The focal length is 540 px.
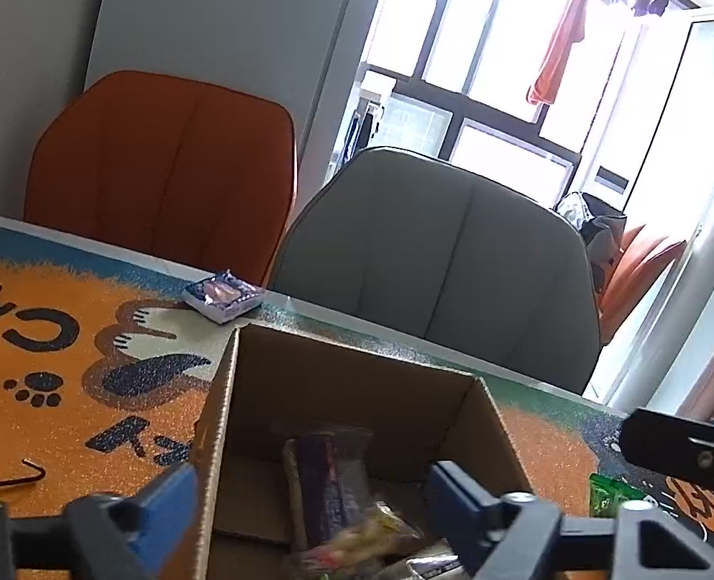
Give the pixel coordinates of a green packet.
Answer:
(612, 496)

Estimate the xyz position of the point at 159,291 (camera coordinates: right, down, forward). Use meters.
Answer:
(-0.192, -0.001, 0.498)

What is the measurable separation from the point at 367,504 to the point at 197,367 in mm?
200

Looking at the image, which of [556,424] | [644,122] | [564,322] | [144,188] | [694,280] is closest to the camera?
[556,424]

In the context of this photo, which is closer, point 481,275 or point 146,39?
point 481,275

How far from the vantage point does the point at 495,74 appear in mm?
2997

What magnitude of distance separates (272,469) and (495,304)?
51.1 cm

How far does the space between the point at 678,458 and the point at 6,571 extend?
0.164 metres

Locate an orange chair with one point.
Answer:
(170, 173)

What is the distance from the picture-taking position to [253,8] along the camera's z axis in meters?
0.864

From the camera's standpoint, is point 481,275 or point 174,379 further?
point 481,275

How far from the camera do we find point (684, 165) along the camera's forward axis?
1955 millimetres

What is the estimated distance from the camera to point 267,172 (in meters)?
0.843

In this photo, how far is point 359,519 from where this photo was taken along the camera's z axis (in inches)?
10.12

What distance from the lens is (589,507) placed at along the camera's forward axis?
38.1 centimetres

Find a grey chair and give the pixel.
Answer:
(443, 266)

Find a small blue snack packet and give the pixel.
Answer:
(223, 297)

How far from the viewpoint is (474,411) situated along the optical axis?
1.039ft

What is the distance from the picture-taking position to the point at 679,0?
92.87 inches

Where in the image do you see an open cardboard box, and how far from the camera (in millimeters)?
(249, 396), 313 millimeters

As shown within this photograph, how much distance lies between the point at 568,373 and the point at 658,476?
0.237 metres

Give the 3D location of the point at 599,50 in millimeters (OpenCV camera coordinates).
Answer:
(1495, -1495, 2818)
